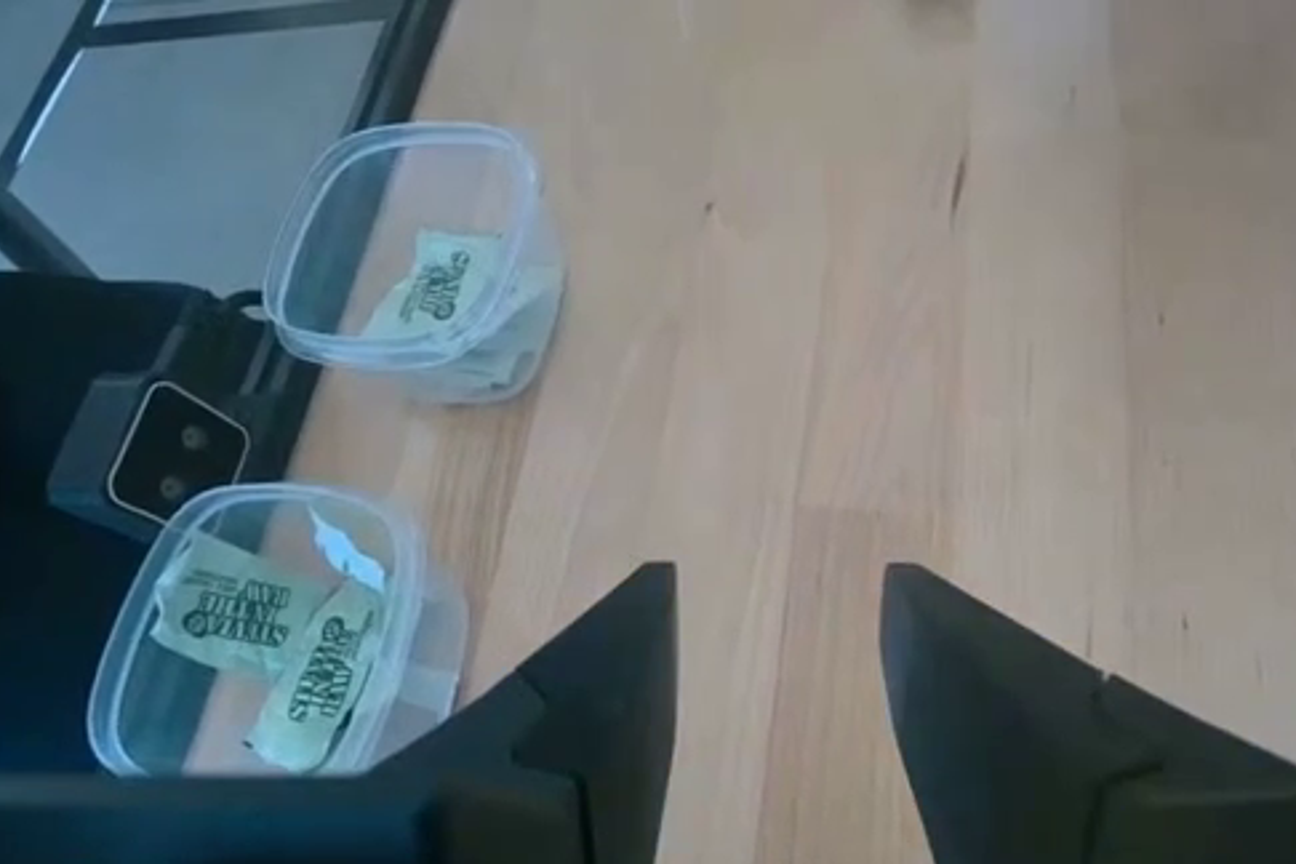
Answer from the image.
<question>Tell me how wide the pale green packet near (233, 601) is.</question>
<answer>3 centimeters</answer>
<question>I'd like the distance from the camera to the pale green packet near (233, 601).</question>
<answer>25 centimeters</answer>
